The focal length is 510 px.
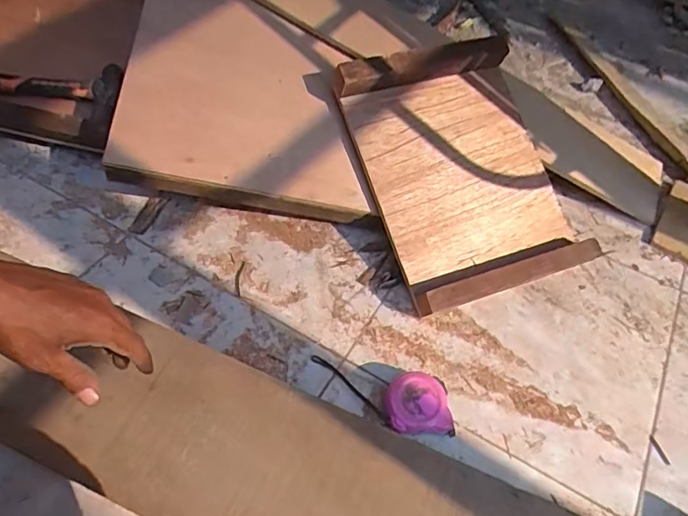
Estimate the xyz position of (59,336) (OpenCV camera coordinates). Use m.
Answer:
(-0.212, 0.059, 0.379)

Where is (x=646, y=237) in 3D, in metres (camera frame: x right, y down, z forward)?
(0.529, -0.036, 0.890)

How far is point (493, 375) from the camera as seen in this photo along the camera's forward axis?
0.712 metres

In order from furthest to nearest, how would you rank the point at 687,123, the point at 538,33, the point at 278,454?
the point at 538,33 > the point at 687,123 > the point at 278,454

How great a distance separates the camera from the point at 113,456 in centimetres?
52.5

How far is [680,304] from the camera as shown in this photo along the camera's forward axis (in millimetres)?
809

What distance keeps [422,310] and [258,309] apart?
0.239 metres

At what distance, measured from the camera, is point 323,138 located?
0.832m

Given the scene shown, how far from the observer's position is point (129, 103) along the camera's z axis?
73.7 centimetres

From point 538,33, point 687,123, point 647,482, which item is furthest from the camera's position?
point 538,33

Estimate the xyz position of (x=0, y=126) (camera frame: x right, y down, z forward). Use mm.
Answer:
(-590, -226, 874)

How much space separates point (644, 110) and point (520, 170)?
489mm

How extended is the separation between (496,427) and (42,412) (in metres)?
0.539

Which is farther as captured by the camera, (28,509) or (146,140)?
(146,140)

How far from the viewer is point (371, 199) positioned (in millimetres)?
792

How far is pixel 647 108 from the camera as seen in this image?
112.9 centimetres

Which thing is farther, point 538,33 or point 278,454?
point 538,33

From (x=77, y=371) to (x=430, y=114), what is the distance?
2.139 ft

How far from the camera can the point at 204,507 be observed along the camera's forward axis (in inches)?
19.82

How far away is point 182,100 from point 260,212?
0.210 metres

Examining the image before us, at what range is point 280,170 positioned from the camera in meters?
0.824

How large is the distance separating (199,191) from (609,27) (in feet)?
3.898

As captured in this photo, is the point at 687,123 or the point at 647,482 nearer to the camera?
the point at 647,482
